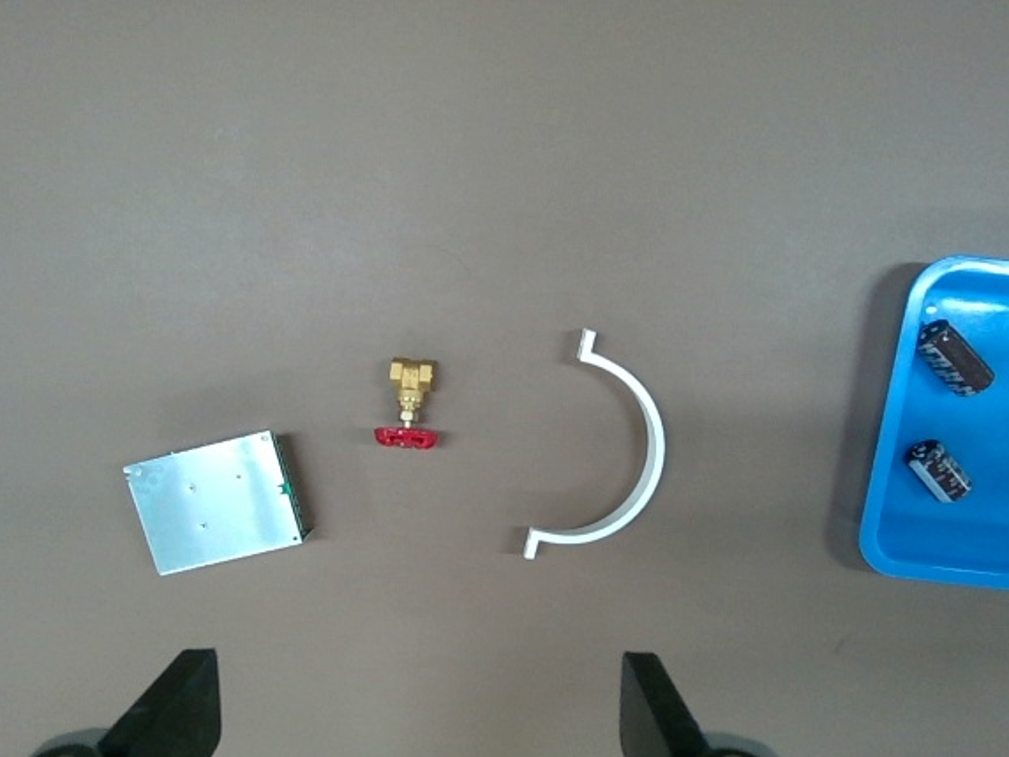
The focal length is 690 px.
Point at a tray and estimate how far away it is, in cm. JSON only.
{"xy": [964, 542], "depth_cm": 59.0}
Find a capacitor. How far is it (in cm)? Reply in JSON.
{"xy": [928, 459], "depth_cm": 55.2}
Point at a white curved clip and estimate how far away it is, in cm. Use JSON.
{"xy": [604, 528], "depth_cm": 57.3}
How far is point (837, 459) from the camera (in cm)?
58.4
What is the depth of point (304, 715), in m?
0.64
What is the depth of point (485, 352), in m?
0.58
